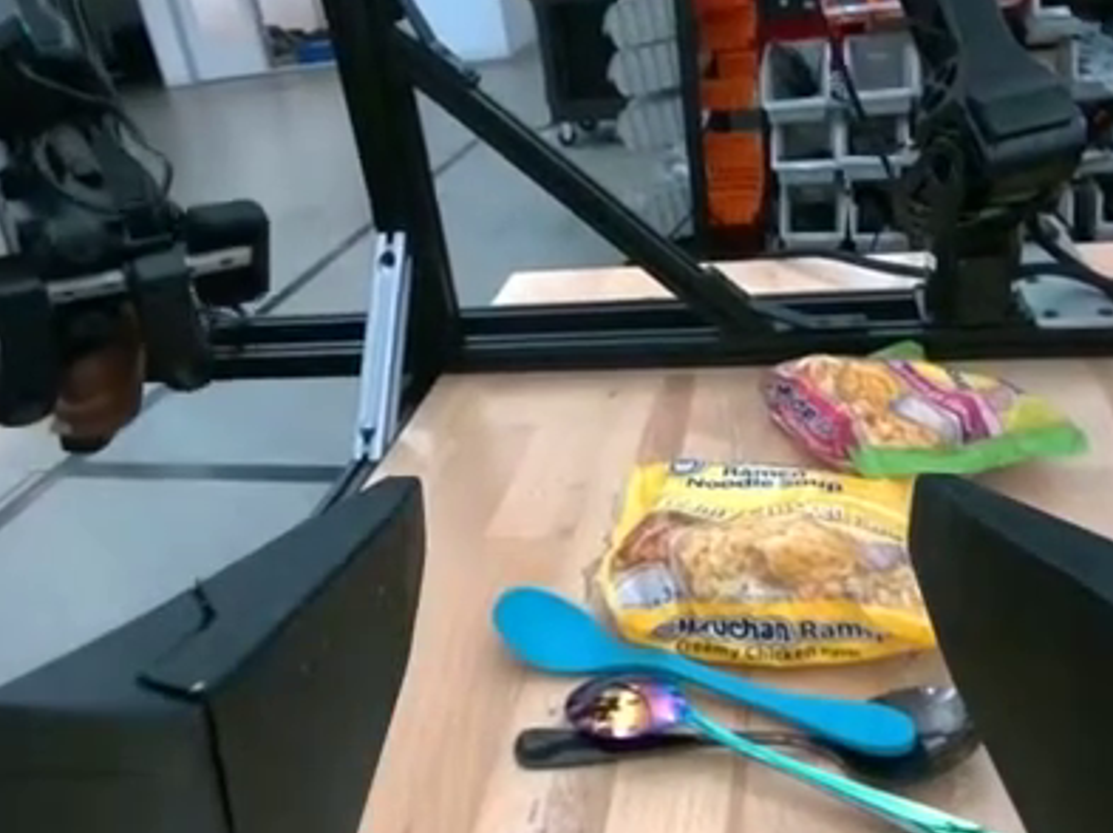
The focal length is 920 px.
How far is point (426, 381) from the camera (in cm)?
63.9
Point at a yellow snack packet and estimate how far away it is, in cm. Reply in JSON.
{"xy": [757, 576], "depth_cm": 36.3}
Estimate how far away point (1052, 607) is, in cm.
7.9
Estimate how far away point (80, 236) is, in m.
0.368
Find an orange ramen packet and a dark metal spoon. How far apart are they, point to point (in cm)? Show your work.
Orange ramen packet: pixel (890, 415), depth ≈ 44.2 cm
Dark metal spoon: pixel (550, 746), depth ≈ 34.5 cm
Offset in the image plane ≈ 20.1 cm
Depth offset = 44.2 - 34.5 = 9.7 cm
Distance = √(offset in the image plane² + depth offset²) = √(20.1² + 9.7²) = 22.3 cm
